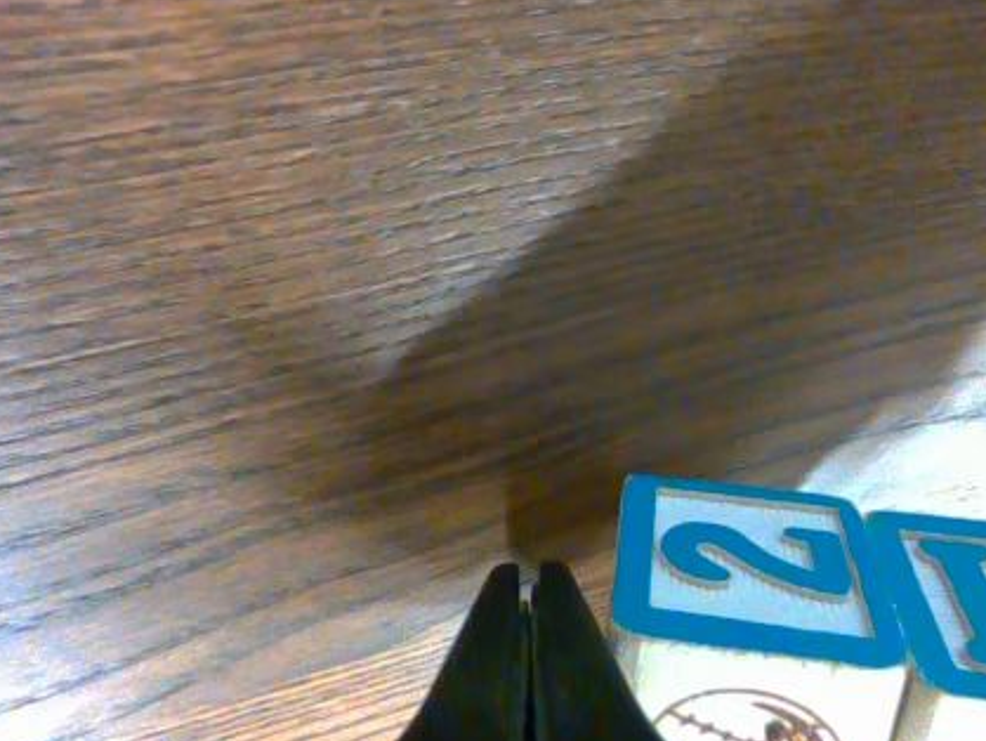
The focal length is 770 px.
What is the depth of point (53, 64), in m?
0.066
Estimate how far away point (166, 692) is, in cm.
9.1
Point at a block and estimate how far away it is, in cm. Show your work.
Pixel: (756, 628)
Edge pixels: (614, 611), (898, 636)
Span in pixels = √((898 − 614)² + (636 − 611)²) = 285 px
Physical span ≈ 2.8 cm
Depth = focal length × physical span / span in pixels = 770 × 2.8 / 285 = 7.6 cm
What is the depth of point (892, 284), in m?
0.110
